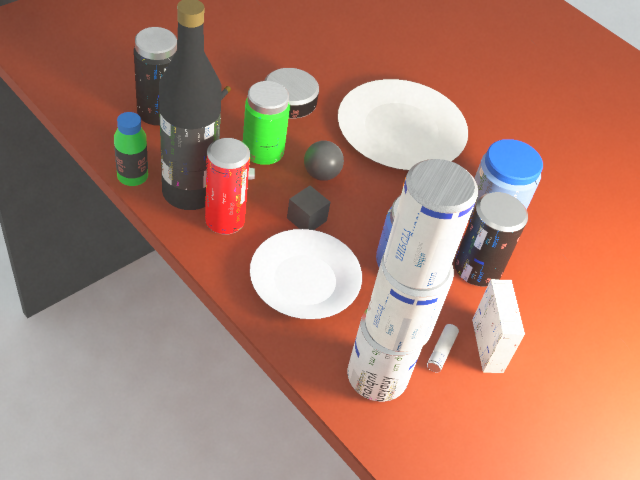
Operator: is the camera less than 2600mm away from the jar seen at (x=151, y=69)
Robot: yes
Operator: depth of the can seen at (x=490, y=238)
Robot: 1060mm
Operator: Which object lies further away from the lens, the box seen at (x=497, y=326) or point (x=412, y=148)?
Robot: point (x=412, y=148)
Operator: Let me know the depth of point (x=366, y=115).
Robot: 1321mm
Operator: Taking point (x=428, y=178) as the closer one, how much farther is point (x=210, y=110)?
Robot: 269mm
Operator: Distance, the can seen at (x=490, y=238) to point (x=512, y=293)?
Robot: 78mm
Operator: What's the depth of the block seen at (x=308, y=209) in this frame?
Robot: 1135mm
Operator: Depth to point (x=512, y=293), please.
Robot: 1024mm
